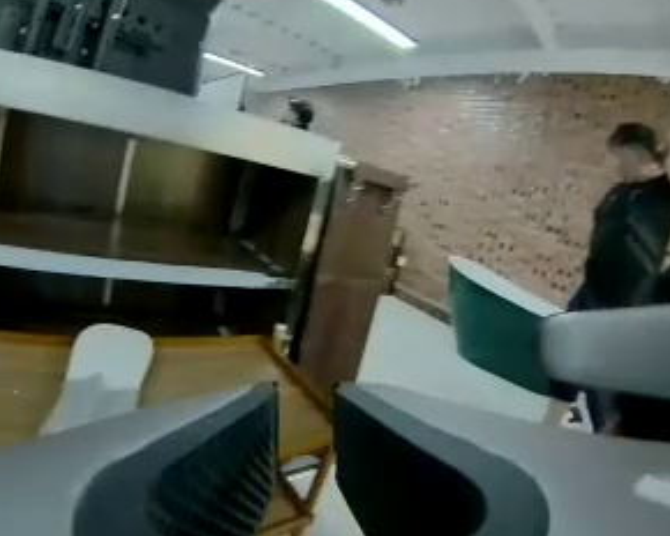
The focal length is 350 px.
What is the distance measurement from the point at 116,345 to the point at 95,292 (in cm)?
53.7

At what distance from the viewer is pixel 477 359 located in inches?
97.17

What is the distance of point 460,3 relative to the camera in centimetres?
264.0

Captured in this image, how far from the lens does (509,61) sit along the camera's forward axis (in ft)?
9.615

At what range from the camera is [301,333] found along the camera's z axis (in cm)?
81.0

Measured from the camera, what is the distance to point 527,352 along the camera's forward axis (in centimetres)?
230.3

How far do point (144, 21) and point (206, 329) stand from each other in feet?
3.378

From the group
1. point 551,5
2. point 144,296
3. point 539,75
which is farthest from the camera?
point 539,75

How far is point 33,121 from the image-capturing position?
2.109 feet

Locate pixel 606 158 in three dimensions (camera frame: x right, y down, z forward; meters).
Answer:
(2.228, -0.824, 2.377)

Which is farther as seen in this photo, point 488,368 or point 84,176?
point 488,368

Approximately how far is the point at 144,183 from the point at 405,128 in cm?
355.7

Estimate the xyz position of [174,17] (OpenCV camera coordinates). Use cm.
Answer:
(-59.0, -91.9, 100.8)

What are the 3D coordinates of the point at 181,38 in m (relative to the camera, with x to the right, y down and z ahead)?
(-0.580, -0.865, 1.072)

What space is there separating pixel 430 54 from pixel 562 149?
195.3 centimetres

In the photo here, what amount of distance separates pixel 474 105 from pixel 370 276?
3173 millimetres

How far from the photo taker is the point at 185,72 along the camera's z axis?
1.150m

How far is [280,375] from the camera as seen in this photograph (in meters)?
0.620

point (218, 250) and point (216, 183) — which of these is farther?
point (216, 183)

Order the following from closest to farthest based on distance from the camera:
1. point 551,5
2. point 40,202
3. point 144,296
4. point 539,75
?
point 40,202, point 144,296, point 551,5, point 539,75

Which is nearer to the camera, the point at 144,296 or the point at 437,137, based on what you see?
the point at 144,296

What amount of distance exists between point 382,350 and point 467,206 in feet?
5.714

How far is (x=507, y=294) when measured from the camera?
2441 millimetres
